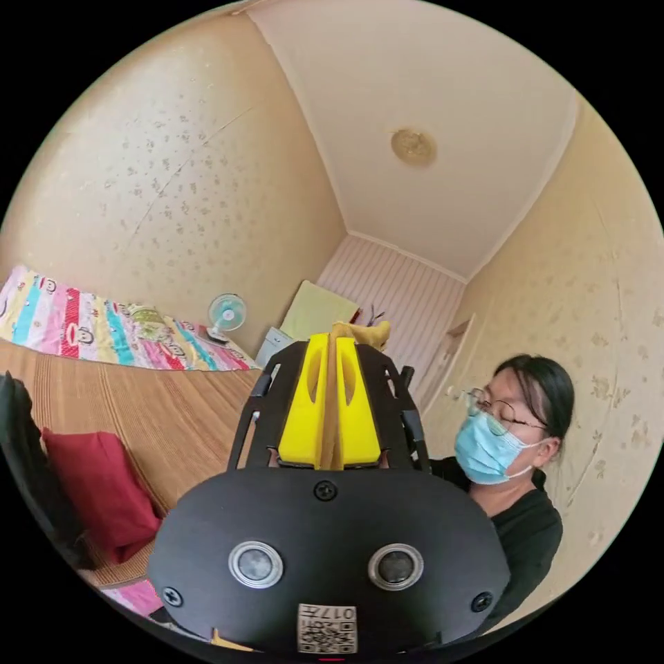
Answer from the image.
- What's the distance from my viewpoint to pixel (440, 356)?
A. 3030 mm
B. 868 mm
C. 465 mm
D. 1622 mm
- A
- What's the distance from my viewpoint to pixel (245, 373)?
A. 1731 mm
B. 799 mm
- A
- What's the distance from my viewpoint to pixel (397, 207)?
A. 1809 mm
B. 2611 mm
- B
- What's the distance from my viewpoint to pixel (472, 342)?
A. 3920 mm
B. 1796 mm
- B
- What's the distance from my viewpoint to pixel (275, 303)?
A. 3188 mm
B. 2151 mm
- A
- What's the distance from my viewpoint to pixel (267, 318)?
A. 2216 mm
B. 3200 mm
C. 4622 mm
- B
